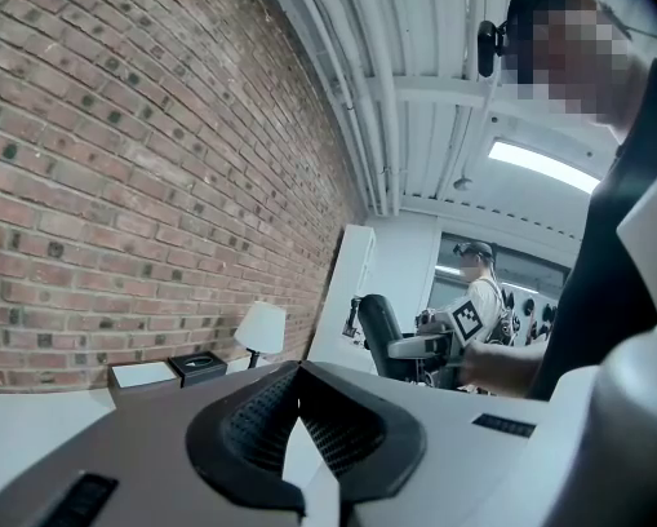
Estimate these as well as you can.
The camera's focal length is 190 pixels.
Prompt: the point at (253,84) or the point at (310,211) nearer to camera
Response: The point at (253,84)

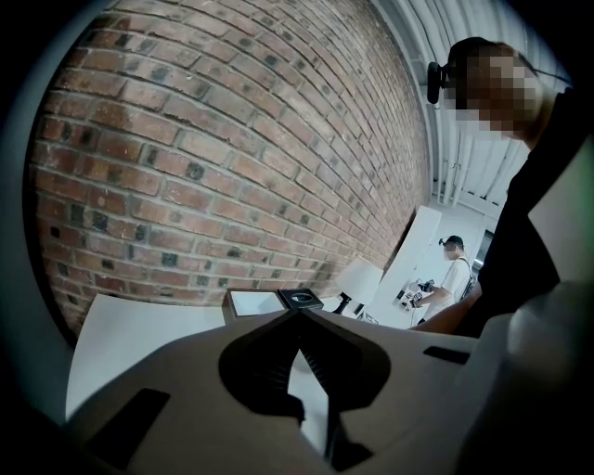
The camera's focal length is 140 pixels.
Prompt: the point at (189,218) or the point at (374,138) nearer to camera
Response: The point at (189,218)

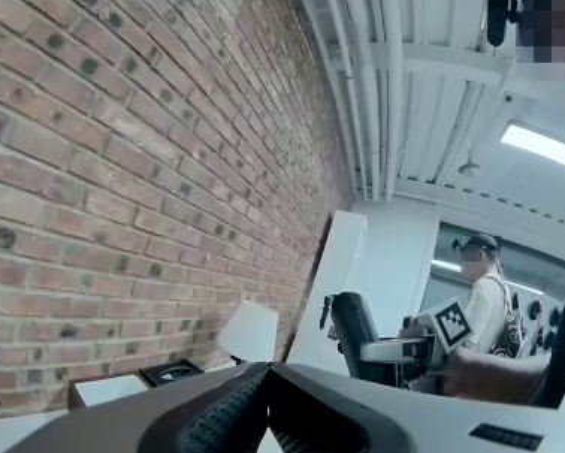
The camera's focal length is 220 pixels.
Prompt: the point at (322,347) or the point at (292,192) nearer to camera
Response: The point at (292,192)

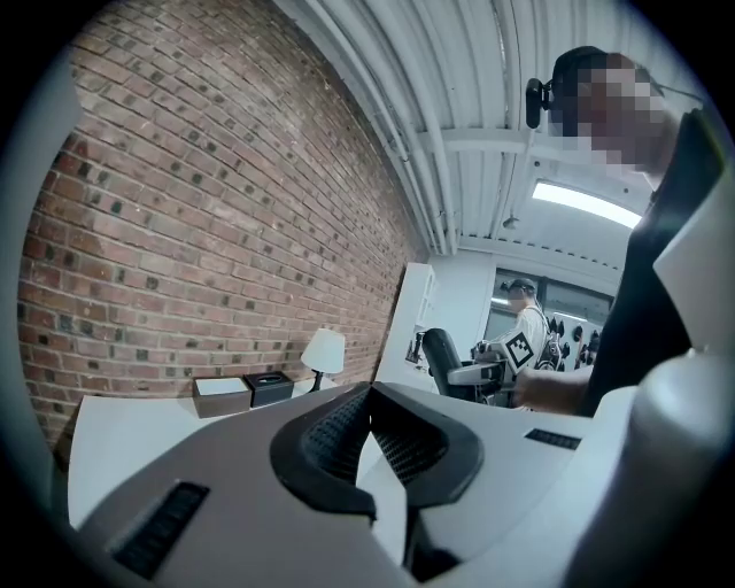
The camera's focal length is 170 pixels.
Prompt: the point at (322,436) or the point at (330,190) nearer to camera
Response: The point at (322,436)

